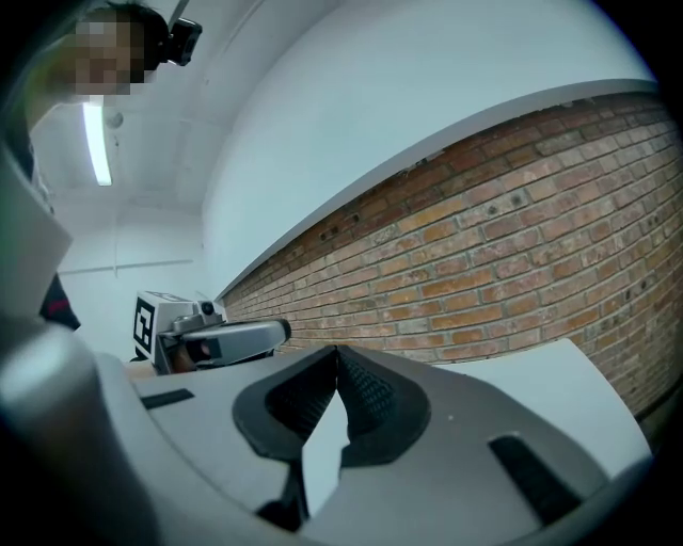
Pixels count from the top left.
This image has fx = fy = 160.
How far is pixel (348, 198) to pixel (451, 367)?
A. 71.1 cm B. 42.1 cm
A

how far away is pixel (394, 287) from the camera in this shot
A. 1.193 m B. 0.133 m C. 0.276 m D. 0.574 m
D

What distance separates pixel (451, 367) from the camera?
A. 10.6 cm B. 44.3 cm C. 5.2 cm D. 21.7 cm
B

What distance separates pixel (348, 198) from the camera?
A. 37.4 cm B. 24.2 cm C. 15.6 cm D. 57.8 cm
D

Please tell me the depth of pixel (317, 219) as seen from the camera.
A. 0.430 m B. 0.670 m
B

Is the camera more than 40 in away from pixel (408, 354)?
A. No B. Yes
A

